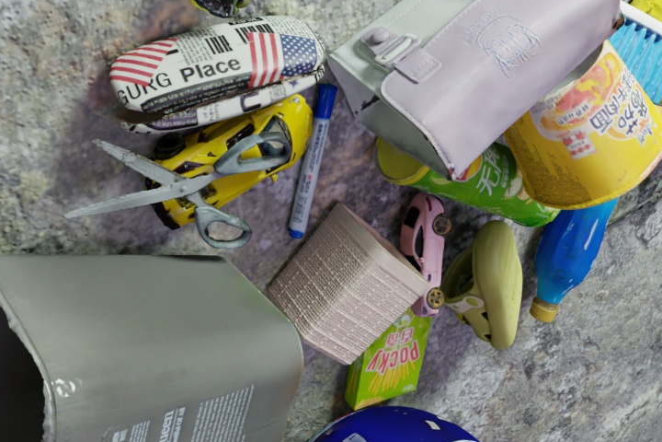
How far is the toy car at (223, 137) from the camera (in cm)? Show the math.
Edges: (152, 205), (312, 125)
Real span across the view ≈ 14.3 cm
Span in the image = sqrt((312 - 152)^2 + (205 - 125)^2) = 179 px
Focal length ≈ 840 px
Distance from the camera = focal length * real span / span in the image = 840 * 14.3 / 179 = 67.1 cm
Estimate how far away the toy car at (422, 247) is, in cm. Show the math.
Edges: (430, 194), (416, 315)
Real span across the view ≈ 11.9 cm
Span in the image = sqrt((430 - 416)^2 + (315 - 194)^2) = 122 px
Distance from the camera = focal length * real span / span in the image = 840 * 11.9 / 122 = 81.9 cm
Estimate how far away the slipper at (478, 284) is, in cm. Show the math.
Edges: (501, 220), (491, 346)
Real span across the view ≈ 13.4 cm
Span in the image = sqrt((501 - 491)^2 + (346 - 220)^2) = 126 px
Distance from the camera = focal length * real span / span in the image = 840 * 13.4 / 126 = 89.3 cm
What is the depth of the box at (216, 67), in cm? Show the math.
Edges: (118, 99), (321, 41)
Real span across the view ≈ 15.5 cm
Span in the image = sqrt((321 - 118)^2 + (99 - 41)^2) = 211 px
Distance from the camera = focal length * real span / span in the image = 840 * 15.5 / 211 = 61.7 cm
